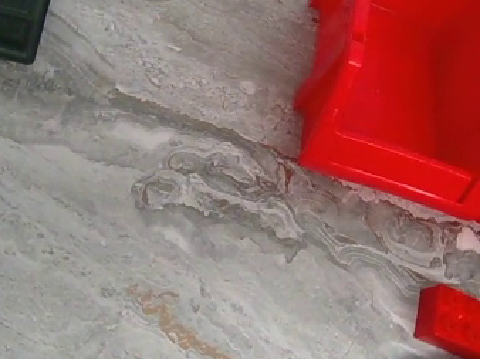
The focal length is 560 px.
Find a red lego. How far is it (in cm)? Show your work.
Position in the image: (455, 321)
Edge pixels: (443, 350), (466, 295)
Size in pixels = √((466 − 443)² + (350 − 295)²) = 60 px
Actual size ≈ 3.5 cm
Depth = focal length × actual size / size in pixels = 560 × 3.5 / 60 = 32.7 cm
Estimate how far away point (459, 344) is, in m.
0.320
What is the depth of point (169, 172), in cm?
32.5
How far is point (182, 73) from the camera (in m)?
0.353
